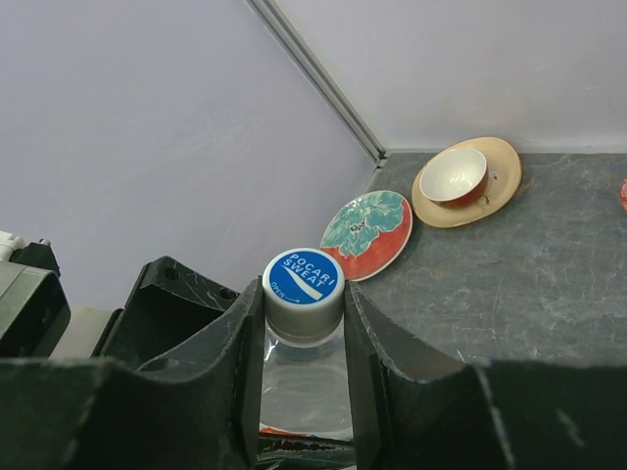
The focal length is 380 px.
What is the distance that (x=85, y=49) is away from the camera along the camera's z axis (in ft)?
1.863

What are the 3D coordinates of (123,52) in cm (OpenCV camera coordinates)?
(-29.6, -29.0, 59.9)

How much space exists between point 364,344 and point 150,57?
68.1 centimetres

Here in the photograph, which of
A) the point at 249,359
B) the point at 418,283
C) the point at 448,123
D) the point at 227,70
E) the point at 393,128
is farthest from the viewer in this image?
the point at 393,128

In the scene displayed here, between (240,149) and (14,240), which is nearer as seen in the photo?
(14,240)

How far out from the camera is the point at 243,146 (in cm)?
75.3

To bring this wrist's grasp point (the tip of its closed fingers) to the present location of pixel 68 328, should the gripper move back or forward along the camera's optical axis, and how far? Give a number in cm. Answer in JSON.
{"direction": "forward", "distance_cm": 3.4}

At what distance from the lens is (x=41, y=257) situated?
0.555 feet

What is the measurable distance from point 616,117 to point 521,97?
0.132 m

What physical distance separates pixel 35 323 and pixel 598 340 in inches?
21.85

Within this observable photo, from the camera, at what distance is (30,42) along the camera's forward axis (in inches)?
20.78

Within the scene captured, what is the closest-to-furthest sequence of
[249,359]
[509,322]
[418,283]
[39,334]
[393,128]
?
[249,359] < [39,334] < [509,322] < [418,283] < [393,128]

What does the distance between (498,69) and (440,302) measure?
0.377 m

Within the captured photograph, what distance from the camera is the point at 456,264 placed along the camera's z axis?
24.95 inches

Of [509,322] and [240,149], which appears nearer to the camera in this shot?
[509,322]

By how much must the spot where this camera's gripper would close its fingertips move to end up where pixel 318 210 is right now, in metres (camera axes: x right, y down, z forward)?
(0.019, -0.081, 0.747)

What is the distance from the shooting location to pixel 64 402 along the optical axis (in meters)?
0.032

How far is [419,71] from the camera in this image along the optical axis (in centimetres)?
68.4

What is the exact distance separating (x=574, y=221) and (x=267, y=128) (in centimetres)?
55.9

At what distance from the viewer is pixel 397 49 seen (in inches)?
26.30

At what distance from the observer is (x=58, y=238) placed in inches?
22.99

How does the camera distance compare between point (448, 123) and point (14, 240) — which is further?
point (448, 123)

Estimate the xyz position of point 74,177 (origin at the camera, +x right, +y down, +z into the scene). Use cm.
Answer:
(-36.4, -8.9, 58.4)

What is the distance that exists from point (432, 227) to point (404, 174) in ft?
0.584

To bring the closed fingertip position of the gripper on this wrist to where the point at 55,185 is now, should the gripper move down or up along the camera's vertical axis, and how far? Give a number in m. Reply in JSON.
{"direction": "up", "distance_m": 0.096}

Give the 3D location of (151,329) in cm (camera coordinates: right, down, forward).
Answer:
(-8.5, 5.0, 20.1)

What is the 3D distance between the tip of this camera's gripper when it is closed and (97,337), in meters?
0.117
